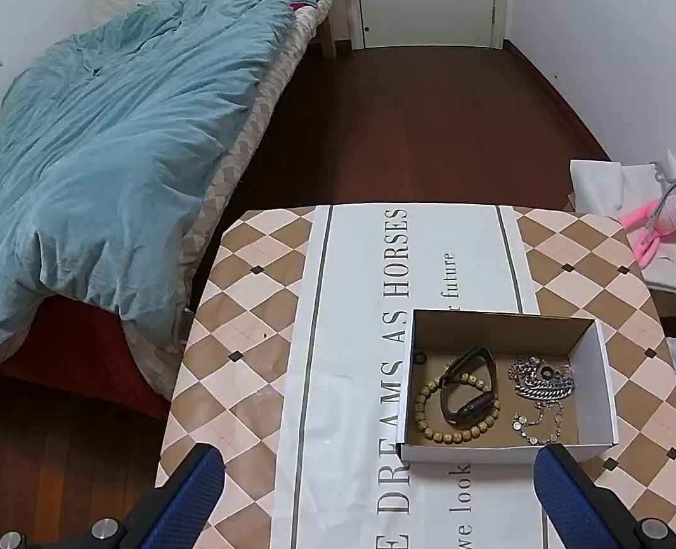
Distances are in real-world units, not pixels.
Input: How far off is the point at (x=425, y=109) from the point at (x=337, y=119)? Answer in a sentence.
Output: It's about 0.4 m.
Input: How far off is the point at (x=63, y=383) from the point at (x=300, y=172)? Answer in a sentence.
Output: It's about 1.0 m.
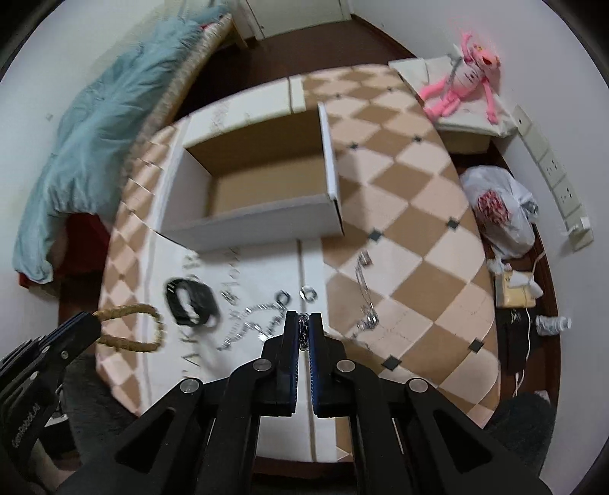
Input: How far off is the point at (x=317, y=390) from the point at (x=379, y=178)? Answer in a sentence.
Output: It's about 0.2 m.
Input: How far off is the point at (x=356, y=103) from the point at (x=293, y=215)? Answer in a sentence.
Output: It's about 0.2 m.
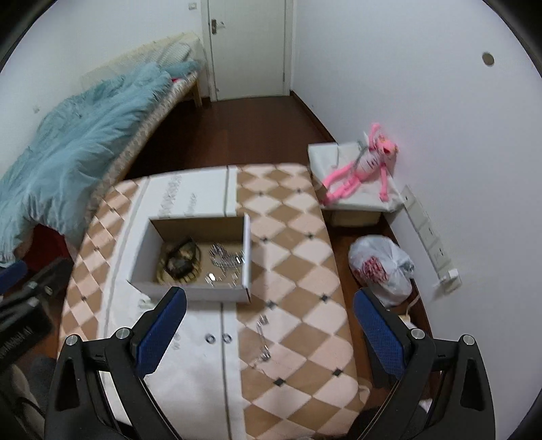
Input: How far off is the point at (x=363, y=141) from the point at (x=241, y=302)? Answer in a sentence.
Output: It's about 1.0 m.
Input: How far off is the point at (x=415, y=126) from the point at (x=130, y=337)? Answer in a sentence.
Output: It's about 0.9 m.
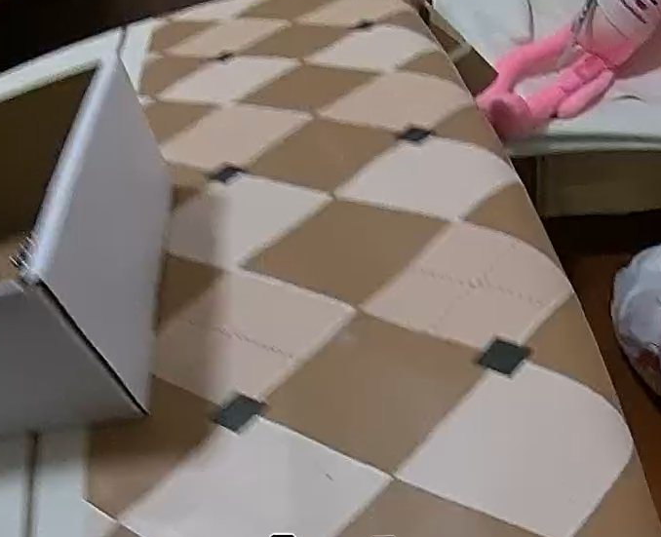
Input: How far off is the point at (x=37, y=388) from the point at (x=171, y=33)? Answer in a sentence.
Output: It's about 0.3 m.
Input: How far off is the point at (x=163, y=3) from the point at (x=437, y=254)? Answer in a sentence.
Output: It's about 1.8 m.
